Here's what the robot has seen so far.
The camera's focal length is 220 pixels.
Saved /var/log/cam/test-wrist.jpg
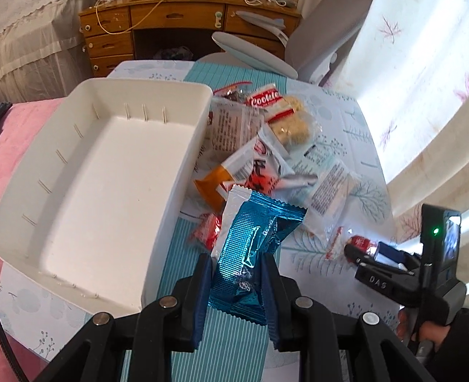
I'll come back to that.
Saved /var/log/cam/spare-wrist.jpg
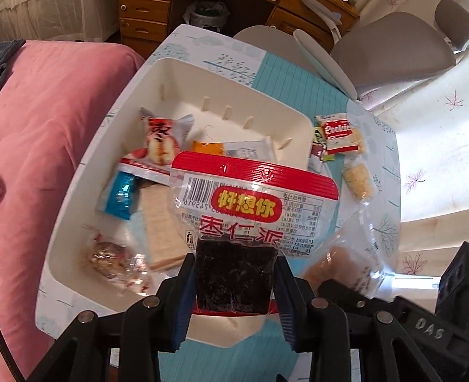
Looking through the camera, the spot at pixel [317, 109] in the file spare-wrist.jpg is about 44.7 centimetres away.
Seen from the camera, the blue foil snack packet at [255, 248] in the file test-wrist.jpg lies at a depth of 11.8 centimetres.
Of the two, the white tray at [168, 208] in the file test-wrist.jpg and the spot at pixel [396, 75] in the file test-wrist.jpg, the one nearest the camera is the white tray at [168, 208] in the file test-wrist.jpg.
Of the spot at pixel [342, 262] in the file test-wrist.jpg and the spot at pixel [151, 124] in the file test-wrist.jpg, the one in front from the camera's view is the spot at pixel [342, 262] in the file test-wrist.jpg.
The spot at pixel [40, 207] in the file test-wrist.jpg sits 25.7 centimetres from the camera.
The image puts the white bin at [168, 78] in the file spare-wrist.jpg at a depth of 30.5 centimetres.
